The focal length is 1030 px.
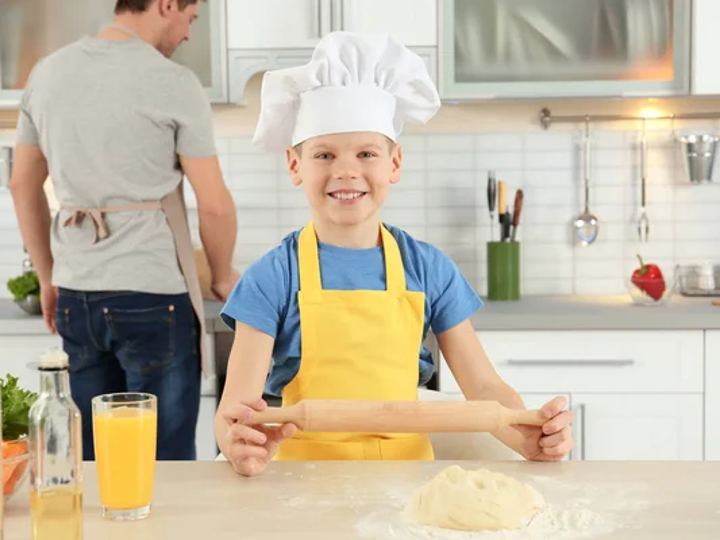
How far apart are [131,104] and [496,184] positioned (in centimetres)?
128

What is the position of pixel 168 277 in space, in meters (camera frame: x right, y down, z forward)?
(-0.41, 0.02, 2.20)

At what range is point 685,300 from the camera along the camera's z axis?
2.91 metres

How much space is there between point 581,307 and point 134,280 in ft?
3.94

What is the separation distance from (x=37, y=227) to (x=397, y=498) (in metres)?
1.57

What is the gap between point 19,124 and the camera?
2.30 metres

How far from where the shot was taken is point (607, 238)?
3.09 meters

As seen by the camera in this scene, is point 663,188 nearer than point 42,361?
No

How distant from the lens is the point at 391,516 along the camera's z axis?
1063mm

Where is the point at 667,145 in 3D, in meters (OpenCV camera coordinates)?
(0.92, -0.37, 3.05)

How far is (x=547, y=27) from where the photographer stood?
2.78m

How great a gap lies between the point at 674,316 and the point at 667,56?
0.73m

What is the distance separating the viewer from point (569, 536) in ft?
3.30

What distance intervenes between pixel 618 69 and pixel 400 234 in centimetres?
139

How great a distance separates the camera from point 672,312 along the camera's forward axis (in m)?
2.58

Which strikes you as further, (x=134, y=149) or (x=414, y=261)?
(x=134, y=149)

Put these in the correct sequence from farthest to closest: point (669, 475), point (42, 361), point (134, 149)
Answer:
point (134, 149)
point (669, 475)
point (42, 361)

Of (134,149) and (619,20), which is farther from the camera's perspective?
(619,20)

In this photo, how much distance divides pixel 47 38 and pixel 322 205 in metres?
1.63

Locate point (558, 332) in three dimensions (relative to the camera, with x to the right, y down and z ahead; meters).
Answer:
(0.50, 0.16, 2.59)

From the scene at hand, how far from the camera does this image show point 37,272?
249 cm

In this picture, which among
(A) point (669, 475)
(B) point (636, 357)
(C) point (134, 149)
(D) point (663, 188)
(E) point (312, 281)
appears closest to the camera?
(A) point (669, 475)

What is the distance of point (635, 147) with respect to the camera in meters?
3.06
